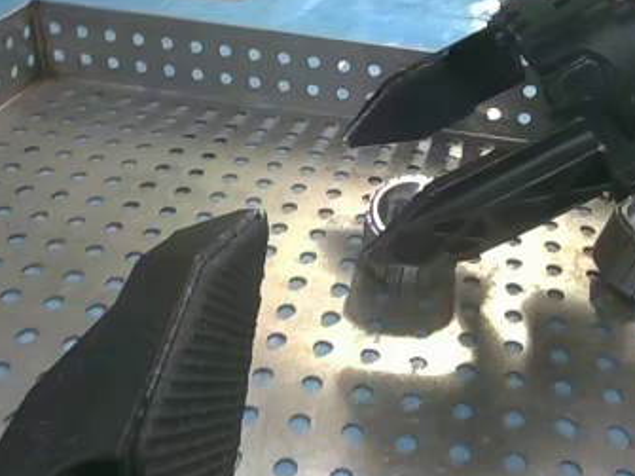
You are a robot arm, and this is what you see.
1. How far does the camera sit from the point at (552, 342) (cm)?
The camera is 23.6 centimeters from the point at (552, 342).
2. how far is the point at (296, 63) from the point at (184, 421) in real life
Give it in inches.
My estimate is 11.7 inches.
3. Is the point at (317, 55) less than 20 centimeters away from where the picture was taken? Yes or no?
No.
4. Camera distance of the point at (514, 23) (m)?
The camera is 0.238 meters from the point at (514, 23).
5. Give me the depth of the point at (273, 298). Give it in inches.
The camera is 9.9 inches from the point at (273, 298).
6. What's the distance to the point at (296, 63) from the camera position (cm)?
Looks like 35.4 centimeters.
